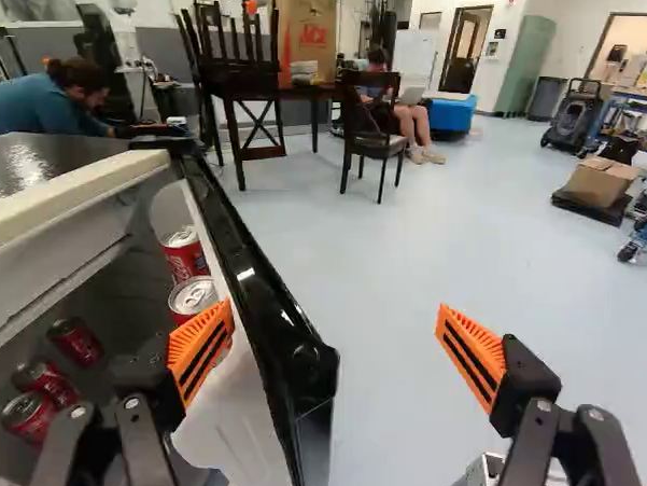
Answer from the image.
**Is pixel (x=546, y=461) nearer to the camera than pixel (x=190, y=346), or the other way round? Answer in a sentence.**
That's pixel (x=546, y=461).

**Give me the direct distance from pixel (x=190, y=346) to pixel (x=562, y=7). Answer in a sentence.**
That's roughly 8.14 meters.

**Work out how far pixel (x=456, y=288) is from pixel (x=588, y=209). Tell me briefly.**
Just about 1.74 meters.

